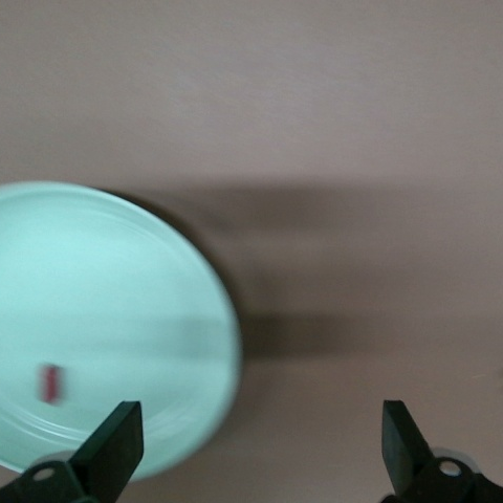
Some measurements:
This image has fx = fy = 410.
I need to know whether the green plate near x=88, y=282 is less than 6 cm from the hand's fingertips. no
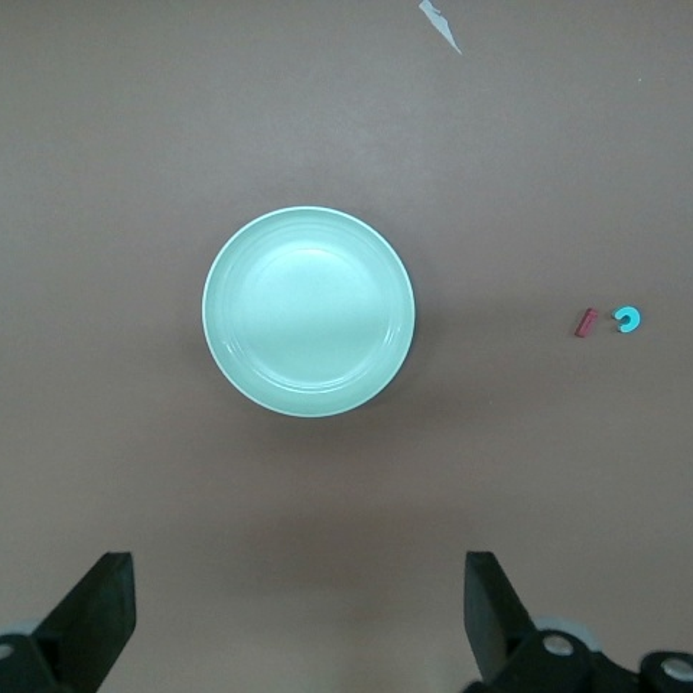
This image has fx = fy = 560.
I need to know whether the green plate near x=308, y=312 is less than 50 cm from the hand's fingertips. yes
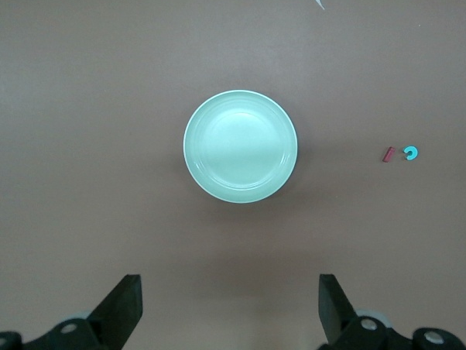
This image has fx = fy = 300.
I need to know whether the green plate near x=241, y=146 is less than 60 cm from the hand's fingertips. yes
